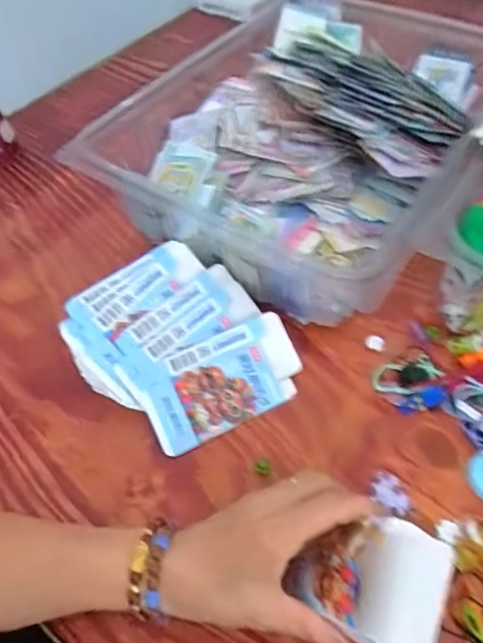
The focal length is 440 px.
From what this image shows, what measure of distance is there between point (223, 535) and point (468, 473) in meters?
0.21

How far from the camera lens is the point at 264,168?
0.49 meters

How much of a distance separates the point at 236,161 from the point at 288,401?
272 mm

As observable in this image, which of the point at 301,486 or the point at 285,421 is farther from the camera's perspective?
the point at 285,421

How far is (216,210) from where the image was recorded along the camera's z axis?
482mm

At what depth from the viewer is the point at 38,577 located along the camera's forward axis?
0.28 metres

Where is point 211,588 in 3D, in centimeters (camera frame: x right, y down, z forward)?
(-1.8, 16.5, 26.9)

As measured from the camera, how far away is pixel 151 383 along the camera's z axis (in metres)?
0.40

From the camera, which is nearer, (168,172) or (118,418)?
(118,418)

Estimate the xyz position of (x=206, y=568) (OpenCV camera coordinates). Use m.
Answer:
(-0.022, 0.155, 0.274)

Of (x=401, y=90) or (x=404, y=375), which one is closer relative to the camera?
(x=404, y=375)

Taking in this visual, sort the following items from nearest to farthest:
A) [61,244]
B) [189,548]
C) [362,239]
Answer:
[189,548] < [362,239] < [61,244]

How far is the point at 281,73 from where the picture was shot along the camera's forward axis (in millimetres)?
519

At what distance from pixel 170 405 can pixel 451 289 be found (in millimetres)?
282

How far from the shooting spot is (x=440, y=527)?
34.5 cm

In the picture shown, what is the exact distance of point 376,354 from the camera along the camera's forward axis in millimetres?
434

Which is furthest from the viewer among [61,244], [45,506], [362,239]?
[61,244]

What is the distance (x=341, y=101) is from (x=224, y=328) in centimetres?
27.8

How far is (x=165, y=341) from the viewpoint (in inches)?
16.26

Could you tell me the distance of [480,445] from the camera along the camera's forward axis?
0.37 metres

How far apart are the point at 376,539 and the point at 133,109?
1.558ft

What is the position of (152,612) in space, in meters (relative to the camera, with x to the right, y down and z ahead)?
(-0.057, 0.185, 0.278)
